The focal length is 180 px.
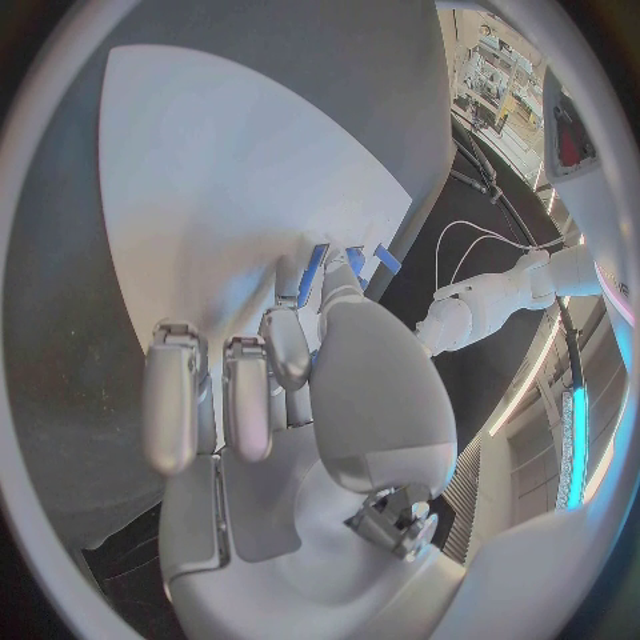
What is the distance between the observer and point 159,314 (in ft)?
0.232

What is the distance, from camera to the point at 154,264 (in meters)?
0.057

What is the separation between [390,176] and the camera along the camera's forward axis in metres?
0.166

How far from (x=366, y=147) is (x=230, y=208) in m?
0.110

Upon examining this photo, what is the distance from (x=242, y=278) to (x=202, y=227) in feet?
0.129

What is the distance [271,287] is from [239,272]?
0.110ft

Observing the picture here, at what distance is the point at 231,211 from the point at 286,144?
37 mm

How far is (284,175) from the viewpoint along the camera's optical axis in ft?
0.271

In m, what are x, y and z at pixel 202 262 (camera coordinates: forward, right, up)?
(0.077, -0.055, 0.022)

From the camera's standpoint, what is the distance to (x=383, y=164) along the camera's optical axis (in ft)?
0.469

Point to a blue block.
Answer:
(312,268)

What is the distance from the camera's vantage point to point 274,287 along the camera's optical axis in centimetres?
13.4

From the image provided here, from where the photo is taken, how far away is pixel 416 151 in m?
0.177

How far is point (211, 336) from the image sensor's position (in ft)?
0.363

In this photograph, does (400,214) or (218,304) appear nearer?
(218,304)

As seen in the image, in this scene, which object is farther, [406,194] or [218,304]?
[406,194]

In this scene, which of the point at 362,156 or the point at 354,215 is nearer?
the point at 362,156

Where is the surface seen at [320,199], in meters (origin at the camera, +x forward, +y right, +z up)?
(0.113, 0.004, 0.066)

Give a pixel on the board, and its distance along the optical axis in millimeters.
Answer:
(227, 200), 69 millimeters
